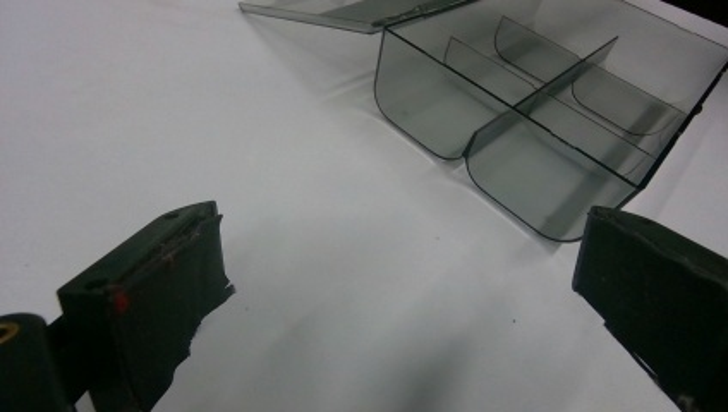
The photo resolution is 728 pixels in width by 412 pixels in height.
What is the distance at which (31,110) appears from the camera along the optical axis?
0.537 feet

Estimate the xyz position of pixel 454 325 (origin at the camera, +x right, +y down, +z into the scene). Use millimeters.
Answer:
(32, 42, 130)

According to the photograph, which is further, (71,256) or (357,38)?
(357,38)

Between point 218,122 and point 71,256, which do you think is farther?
point 218,122

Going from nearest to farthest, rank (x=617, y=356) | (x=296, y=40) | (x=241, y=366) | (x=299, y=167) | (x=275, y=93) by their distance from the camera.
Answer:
1. (x=241, y=366)
2. (x=617, y=356)
3. (x=299, y=167)
4. (x=275, y=93)
5. (x=296, y=40)

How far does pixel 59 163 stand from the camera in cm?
14.8

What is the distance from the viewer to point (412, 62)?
16.3 cm

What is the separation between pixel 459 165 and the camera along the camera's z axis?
0.182 m

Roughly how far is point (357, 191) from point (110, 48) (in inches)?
6.35

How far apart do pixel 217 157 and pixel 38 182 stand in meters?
0.065

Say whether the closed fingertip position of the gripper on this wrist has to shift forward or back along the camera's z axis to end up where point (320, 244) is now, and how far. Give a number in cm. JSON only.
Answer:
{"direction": "forward", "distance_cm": 3.0}

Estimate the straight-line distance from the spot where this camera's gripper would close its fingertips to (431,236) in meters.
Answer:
0.045

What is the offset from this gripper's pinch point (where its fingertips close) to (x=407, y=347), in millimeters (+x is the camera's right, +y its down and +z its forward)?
(4, 40, 10)

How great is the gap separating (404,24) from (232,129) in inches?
3.71

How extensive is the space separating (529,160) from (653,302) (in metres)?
0.086

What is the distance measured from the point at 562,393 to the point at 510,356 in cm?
1.9

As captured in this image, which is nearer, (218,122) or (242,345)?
(242,345)

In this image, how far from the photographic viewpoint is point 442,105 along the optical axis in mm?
164

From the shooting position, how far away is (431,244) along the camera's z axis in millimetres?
151

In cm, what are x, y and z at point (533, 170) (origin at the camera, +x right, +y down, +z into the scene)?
(6.8, -1.4, 14.8)

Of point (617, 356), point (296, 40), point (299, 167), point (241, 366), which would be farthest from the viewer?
point (296, 40)

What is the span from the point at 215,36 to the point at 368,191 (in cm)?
14.5

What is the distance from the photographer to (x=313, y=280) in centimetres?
13.3

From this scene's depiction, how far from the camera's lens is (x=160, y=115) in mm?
174

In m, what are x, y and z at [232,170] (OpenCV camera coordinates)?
(-0.056, -0.015, 0.159)

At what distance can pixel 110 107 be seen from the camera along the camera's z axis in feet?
0.566

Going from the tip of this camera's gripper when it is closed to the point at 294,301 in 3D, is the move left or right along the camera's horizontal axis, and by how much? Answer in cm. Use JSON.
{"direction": "left", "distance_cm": 3.4}
